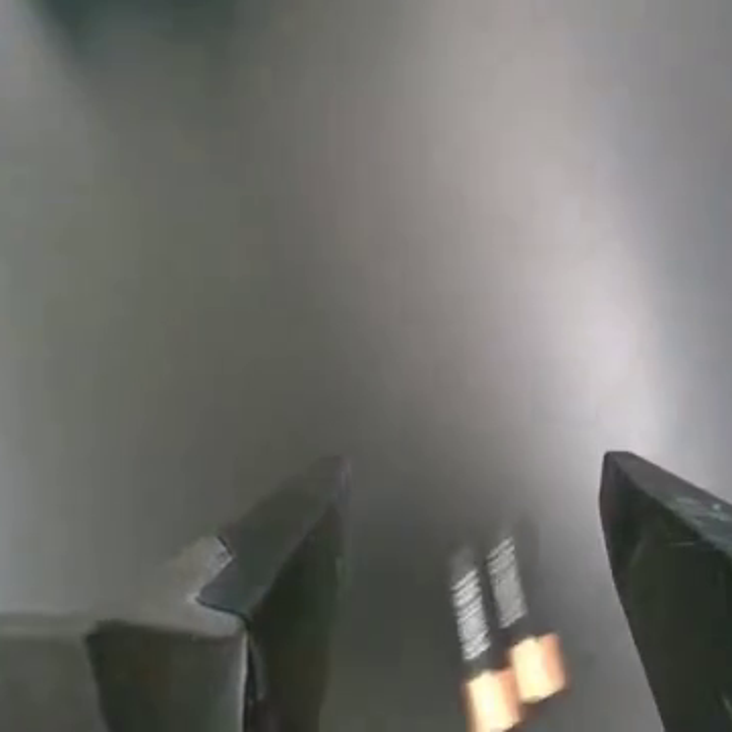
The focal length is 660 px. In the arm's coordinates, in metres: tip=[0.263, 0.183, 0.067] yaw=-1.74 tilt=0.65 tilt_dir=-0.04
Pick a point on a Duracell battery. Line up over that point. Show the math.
Duracell battery: pixel (489, 680)
Going straight down, the gripper lands at: (475, 514)
Error right in the picture ≈ 0.002 m
Error up in the picture ≈ -0.043 m
Picture right, in the arm's axes = (cos(yaw), sin(yaw)) = (cos(-1.74), sin(-1.74)) = (-0.168, -0.986)
Picture up, in the arm's axes = (-sin(yaw), cos(yaw)) = (0.986, -0.168)
Move = error right · picture right + error up · picture up = 0.002 · (-0.168, -0.986) + (-0.043) · (0.986, -0.168) = (-0.043, 0.005) m
New position = tip + move = (0.263, 0.183) + (-0.043, 0.005) = (0.220, 0.188) m
Distance to move = √((-0.043)² + 0.005²) = 0.043 m
Lined up before moving (within 0.02 m)? 0.043 ≥ 0.02, so no
